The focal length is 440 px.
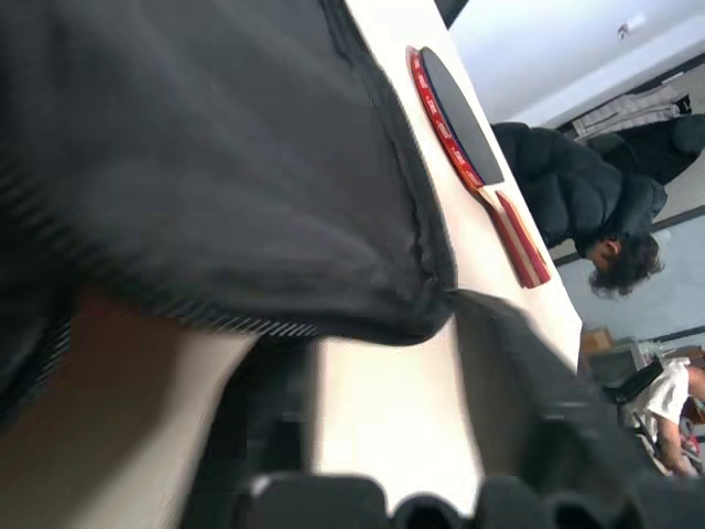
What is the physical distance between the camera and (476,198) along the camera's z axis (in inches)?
16.43

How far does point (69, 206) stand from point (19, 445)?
48 mm

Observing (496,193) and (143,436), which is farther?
(496,193)

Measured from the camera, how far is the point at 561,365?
0.075m

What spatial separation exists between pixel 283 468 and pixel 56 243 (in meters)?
0.058

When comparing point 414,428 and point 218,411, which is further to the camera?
point 414,428

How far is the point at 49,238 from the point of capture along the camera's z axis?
0.078m

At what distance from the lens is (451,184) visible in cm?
37.1

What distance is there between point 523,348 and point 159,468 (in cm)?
8.6

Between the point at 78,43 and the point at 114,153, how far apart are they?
0.028 metres

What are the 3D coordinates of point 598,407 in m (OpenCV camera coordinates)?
(0.037, 0.021, 0.065)

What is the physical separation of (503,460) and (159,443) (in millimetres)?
78

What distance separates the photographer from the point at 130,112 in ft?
0.334

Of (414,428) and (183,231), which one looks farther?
(414,428)

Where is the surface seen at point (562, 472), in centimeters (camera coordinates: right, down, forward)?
(3.0, 2.9, 6.1)

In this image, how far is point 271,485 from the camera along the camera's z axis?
52mm

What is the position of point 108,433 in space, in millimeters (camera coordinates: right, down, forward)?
(-54, 37, 96)

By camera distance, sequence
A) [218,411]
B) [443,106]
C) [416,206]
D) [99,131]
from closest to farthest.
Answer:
[218,411]
[99,131]
[416,206]
[443,106]

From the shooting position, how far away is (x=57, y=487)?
0.086 meters

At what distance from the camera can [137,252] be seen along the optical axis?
3.38 inches

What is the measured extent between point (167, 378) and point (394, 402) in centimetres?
10.3

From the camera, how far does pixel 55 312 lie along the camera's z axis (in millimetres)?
83

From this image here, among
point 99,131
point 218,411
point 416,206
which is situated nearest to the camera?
point 218,411
